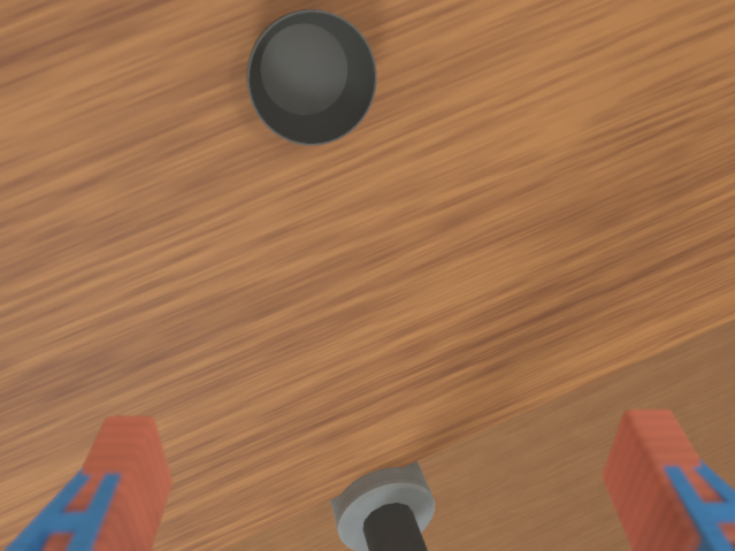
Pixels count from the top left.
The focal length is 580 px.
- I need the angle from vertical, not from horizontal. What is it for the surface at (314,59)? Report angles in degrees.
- around 90 degrees
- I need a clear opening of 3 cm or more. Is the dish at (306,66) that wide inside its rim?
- yep
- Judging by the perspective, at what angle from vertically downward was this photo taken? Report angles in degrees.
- around 34 degrees
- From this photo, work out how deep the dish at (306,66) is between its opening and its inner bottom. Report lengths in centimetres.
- around 3 cm
